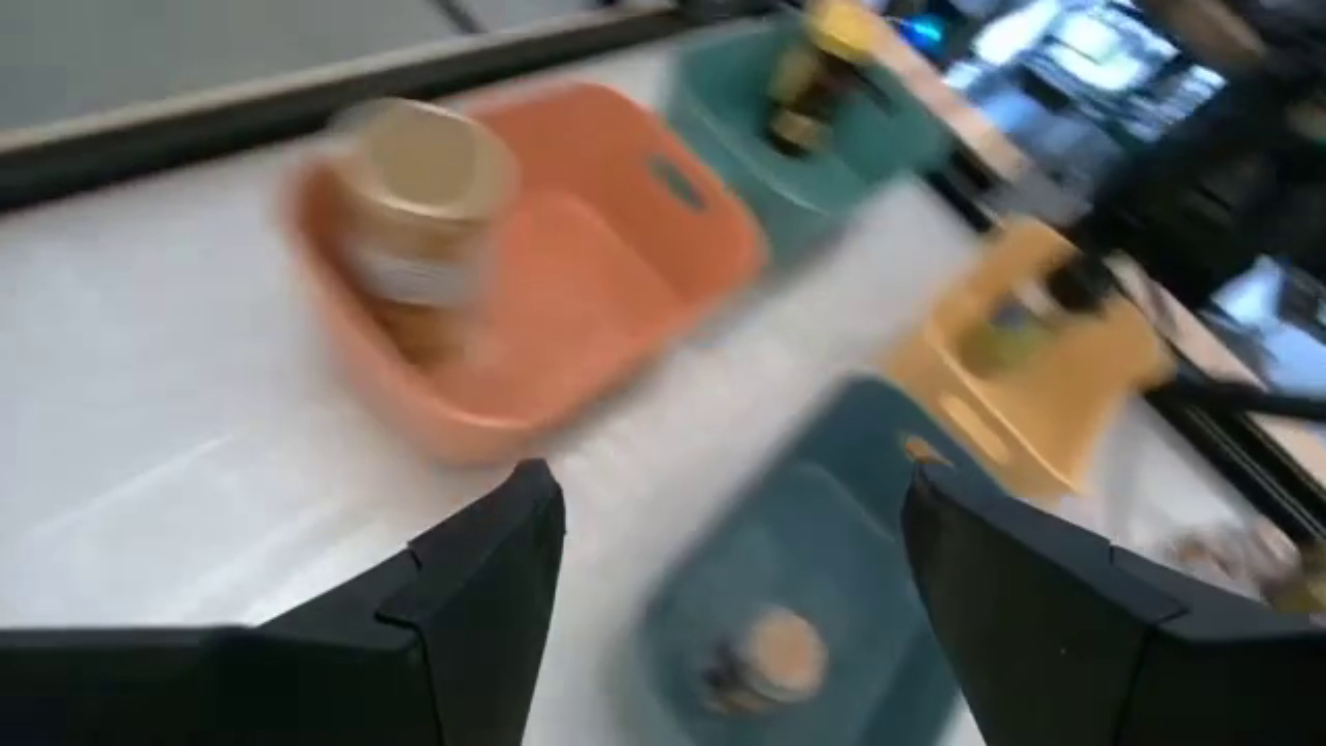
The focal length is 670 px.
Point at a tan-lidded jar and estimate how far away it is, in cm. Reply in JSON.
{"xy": [421, 162], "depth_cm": 25.0}
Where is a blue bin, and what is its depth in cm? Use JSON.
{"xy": [802, 552], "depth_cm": 36.2}
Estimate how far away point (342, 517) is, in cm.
28.7
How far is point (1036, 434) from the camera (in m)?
0.48
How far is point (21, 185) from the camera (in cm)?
29.1
